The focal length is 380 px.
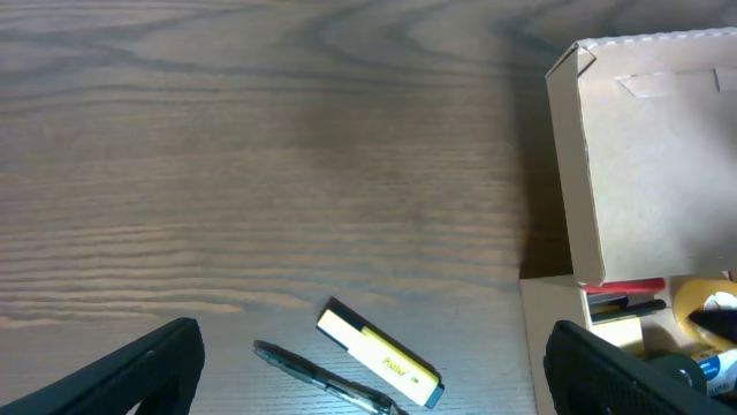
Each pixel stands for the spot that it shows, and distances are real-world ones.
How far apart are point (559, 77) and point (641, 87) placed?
0.195 feet

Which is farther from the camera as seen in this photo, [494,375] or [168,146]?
[168,146]

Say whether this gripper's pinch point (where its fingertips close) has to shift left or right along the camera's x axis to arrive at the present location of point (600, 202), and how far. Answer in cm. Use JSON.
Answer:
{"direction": "right", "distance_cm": 14.3}

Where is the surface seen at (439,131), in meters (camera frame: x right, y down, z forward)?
(0.062, -0.070, 0.346)

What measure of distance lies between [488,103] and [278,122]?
0.197 m

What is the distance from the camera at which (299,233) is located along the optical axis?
331 millimetres

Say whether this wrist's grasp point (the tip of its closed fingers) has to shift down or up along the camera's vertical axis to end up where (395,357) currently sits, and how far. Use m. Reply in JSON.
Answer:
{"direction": "down", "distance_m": 0.088}

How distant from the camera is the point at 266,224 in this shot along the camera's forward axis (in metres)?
0.332

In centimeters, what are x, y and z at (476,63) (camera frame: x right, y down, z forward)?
(10.0, -13.7, 35.6)

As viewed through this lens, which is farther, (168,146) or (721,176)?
(168,146)

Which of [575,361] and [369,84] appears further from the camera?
[369,84]

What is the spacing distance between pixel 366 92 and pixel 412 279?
0.176 meters

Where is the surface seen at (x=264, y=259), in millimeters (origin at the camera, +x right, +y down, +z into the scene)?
(-94, 45, 328)

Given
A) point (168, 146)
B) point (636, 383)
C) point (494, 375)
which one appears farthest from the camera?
point (168, 146)

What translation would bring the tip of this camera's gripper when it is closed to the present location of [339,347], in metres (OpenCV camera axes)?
(-0.027, 0.085, 0.223)

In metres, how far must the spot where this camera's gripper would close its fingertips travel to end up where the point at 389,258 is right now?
0.235

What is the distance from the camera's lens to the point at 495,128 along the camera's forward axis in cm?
34.7

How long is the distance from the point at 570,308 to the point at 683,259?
7.3 centimetres

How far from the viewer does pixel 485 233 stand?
333mm

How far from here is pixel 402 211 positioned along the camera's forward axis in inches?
13.19

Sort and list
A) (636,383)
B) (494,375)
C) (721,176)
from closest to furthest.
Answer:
(636,383)
(721,176)
(494,375)

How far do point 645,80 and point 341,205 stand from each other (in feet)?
0.788

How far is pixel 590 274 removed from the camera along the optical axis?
0.219m

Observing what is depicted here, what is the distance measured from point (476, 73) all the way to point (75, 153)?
37.9 centimetres

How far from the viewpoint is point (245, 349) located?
1.041 feet

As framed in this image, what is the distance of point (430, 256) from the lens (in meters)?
0.330

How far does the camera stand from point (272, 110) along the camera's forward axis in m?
0.347
